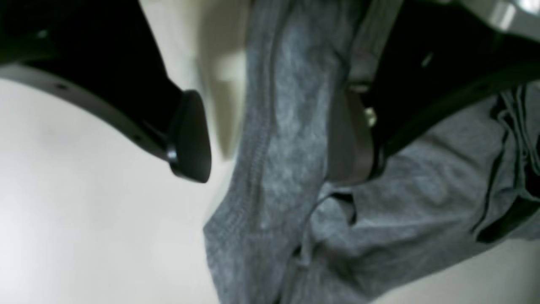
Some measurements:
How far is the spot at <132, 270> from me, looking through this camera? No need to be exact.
125 mm.

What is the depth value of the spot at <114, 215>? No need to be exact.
122 mm.

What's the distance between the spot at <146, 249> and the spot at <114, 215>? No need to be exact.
25 mm.

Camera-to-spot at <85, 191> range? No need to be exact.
117 mm.

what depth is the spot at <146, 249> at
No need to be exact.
128 mm.

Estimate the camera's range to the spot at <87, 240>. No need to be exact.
117 mm.

